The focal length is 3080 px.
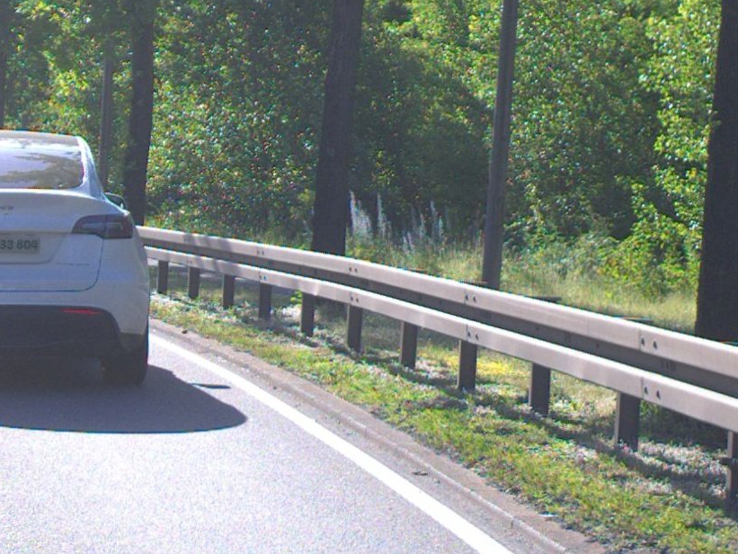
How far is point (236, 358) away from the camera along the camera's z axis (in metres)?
22.0

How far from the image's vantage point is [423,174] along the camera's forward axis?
54.5 metres

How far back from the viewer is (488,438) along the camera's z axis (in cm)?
1494

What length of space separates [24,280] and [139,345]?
0.82 m

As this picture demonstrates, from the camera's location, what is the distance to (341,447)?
1575 centimetres

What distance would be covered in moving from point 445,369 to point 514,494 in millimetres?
6936

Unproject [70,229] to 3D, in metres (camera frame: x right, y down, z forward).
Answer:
(-1.77, -0.28, 18.26)

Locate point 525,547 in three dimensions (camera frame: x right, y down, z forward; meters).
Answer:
(0.59, 1.02, 11.80)

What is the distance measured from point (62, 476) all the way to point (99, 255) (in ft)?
14.1

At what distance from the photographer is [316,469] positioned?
14.5 m

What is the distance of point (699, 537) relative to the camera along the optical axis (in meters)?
11.5

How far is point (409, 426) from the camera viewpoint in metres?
16.2

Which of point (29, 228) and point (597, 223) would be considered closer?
point (29, 228)

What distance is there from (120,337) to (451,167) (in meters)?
31.4

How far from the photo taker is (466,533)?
12.2m

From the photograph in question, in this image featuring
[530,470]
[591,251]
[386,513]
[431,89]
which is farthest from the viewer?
[431,89]

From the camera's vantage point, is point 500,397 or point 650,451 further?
point 500,397

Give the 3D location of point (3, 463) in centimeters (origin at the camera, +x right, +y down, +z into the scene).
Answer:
(-173, 88, 1456)

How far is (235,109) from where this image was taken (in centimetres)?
5723

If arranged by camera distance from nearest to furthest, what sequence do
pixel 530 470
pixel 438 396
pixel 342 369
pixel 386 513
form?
pixel 386 513, pixel 530 470, pixel 438 396, pixel 342 369

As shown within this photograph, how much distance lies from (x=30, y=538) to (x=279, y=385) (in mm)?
7959

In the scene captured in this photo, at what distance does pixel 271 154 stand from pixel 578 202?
13447mm

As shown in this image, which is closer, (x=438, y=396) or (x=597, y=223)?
(x=438, y=396)
